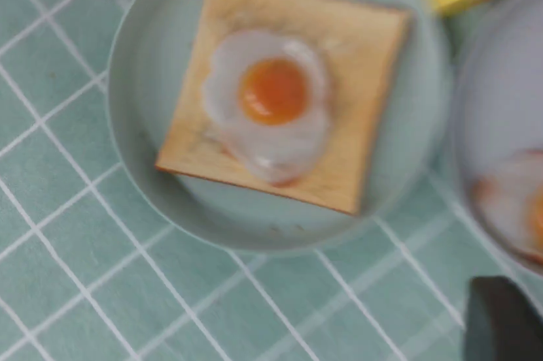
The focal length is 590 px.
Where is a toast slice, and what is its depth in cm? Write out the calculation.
Pixel: (356, 31)
Endpoints: (188, 68), (380, 113)
Size in the image = √((380 - 188)² + (113 - 68)²) = 197 px
Physical size ≈ 10.9 cm
Distance = focal length × physical size / size in the image = 590 × 10.9 / 197 = 32.6 cm
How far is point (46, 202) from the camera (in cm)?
34.6
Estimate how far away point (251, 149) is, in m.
0.323
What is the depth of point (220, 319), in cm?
34.2
